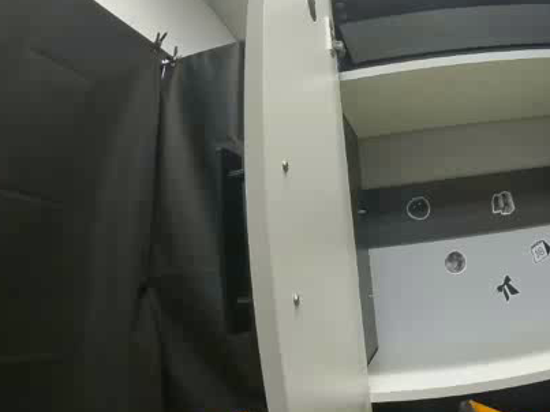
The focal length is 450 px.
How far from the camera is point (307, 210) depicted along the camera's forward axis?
338 millimetres

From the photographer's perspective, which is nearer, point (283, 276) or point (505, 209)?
point (283, 276)

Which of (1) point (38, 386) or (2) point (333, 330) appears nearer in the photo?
(2) point (333, 330)

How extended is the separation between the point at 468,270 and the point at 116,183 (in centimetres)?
99.7

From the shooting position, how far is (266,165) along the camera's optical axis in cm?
27.1

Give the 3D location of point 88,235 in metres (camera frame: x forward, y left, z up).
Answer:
(1.182, 0.548, -0.094)

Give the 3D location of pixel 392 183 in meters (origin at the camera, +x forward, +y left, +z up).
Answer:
(0.750, -0.207, 0.046)

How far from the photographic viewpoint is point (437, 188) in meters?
0.719

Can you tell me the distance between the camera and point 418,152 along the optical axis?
29.25 inches

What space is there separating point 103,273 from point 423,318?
875 mm

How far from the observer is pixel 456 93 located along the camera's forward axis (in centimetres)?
59.7

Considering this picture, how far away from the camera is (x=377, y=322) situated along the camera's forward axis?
0.717 meters

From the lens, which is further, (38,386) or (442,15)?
(38,386)

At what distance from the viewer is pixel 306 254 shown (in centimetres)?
31.8

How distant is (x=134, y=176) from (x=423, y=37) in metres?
0.904

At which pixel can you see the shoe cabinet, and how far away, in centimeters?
[481,92], 58.7 centimeters

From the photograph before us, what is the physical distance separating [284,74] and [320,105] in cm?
10.4

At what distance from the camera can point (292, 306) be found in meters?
0.274
